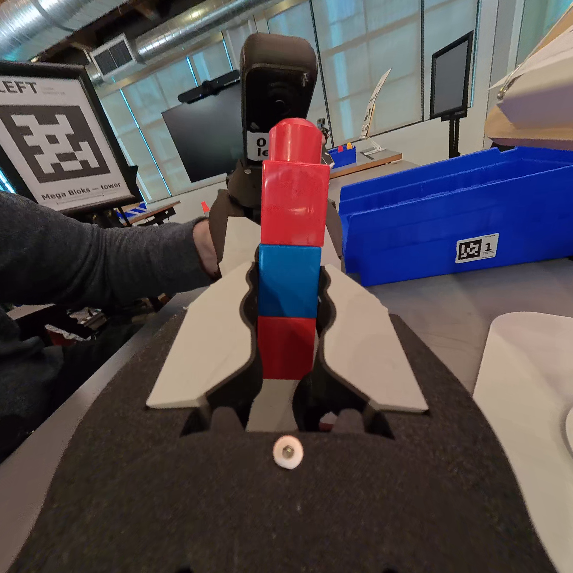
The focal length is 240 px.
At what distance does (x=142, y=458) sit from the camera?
0.157ft

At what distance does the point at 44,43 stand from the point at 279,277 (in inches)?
186.63

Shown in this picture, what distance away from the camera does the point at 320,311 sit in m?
0.106

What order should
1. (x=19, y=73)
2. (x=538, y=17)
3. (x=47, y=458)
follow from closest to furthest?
(x=47, y=458) < (x=19, y=73) < (x=538, y=17)

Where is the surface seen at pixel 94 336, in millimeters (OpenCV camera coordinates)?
(-1409, 366, 1761)

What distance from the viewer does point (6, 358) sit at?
0.269 m

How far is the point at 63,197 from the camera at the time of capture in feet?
1.943

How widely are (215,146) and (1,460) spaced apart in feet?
13.210

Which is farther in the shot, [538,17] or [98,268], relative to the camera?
[538,17]

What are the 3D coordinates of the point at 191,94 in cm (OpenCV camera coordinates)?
(-125.6, -253.4, 316.7)

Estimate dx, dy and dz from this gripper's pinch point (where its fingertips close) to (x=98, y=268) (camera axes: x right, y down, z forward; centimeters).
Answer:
(-24.6, -1.3, 17.0)

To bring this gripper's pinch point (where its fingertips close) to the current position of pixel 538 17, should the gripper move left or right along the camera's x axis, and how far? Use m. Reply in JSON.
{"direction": "right", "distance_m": 3.326}

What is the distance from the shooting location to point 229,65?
4.052 meters

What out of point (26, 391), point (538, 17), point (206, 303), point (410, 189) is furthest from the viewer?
point (538, 17)

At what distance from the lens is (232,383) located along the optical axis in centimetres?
6.7

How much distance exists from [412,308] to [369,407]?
0.235 meters

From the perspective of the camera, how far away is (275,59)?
0.131m

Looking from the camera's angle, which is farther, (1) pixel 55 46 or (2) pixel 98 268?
(1) pixel 55 46

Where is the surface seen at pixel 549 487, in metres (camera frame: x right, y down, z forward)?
(0.132, 0.101, 0.121)

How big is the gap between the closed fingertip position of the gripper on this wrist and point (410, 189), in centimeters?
39.2

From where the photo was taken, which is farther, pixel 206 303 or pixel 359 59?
pixel 359 59

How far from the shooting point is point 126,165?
0.675 meters

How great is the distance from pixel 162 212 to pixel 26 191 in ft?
8.396

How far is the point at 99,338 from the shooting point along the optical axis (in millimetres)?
465

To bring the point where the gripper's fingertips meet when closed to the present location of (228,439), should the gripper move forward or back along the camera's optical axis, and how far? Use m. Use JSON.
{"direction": "back", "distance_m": 0.092}

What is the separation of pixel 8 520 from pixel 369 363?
301mm

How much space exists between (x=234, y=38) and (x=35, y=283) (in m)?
5.229
